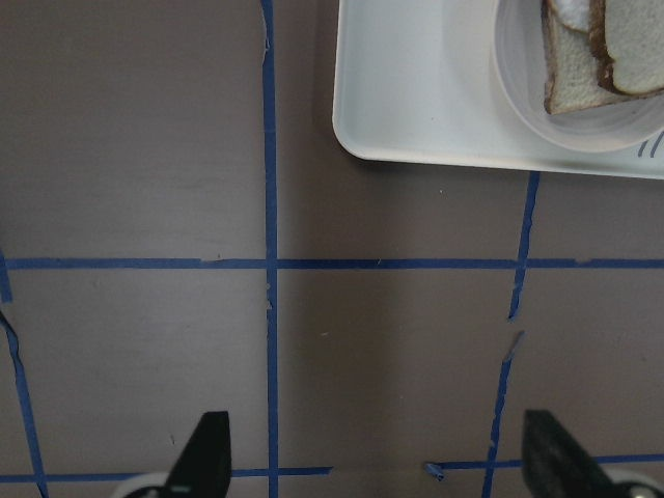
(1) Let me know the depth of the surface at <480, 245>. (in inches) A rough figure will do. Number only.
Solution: 18
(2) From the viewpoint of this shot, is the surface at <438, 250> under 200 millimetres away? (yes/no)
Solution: No
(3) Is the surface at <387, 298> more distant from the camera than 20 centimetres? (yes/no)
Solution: Yes
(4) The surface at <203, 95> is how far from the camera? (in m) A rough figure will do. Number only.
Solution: 0.40
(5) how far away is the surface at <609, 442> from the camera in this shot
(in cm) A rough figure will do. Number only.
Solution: 54
